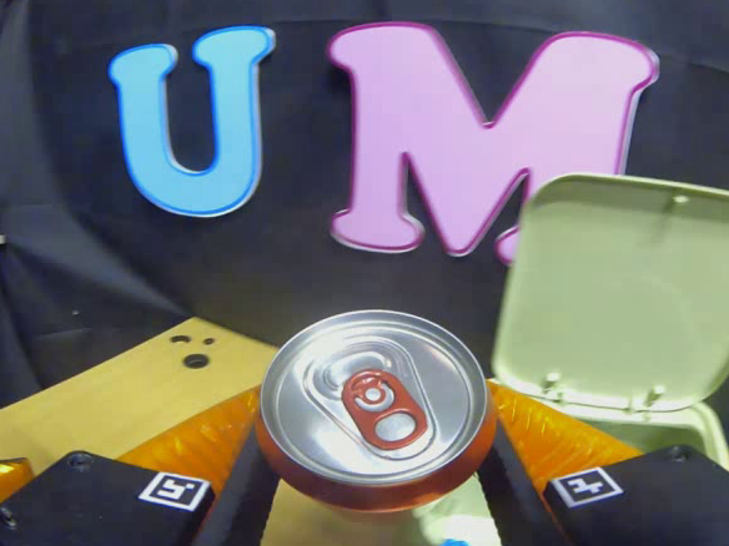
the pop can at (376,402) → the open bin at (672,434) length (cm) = 30
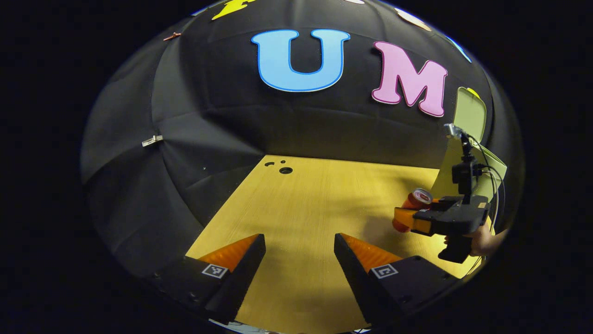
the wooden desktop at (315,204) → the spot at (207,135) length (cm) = 55
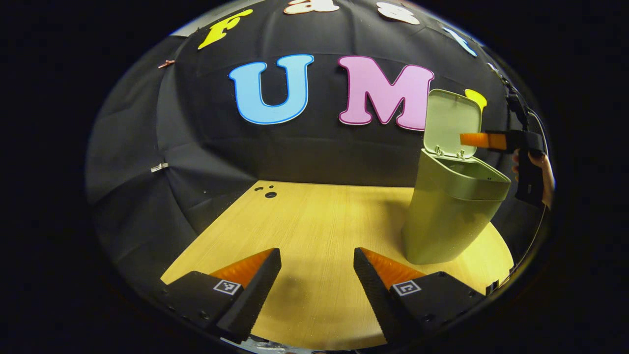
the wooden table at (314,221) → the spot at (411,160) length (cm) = 46
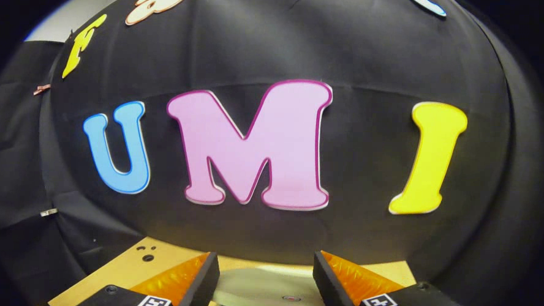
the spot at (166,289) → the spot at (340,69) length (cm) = 41
